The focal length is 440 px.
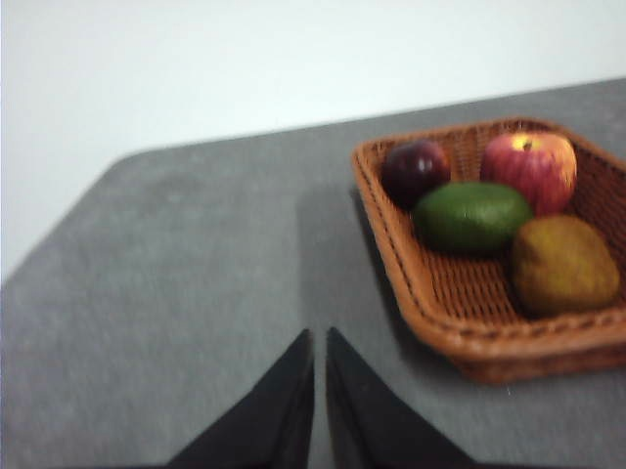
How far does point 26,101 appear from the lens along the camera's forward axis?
0.660 meters

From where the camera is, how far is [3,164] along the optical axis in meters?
0.702

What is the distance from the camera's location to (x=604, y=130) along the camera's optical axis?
53.7 cm

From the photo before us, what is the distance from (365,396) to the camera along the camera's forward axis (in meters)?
0.085

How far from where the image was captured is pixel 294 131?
704 millimetres

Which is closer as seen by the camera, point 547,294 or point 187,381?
point 547,294

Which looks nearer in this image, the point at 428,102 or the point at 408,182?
the point at 408,182

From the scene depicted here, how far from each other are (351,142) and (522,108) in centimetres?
25.8

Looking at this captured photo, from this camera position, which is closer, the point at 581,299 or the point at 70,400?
the point at 581,299

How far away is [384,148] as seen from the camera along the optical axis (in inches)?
16.80

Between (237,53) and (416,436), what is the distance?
0.662 m

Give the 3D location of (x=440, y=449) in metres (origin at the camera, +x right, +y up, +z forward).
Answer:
(0.019, -0.034, 0.070)

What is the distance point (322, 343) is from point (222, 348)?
6.9 centimetres

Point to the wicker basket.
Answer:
[429,293]

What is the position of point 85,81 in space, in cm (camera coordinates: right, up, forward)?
(-34.4, 22.5, 65.4)

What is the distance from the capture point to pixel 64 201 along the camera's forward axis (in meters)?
0.740

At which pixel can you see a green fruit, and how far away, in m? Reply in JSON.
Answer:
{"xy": [472, 216], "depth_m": 0.312}

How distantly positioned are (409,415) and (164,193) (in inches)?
20.51

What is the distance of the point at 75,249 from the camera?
17.83 inches
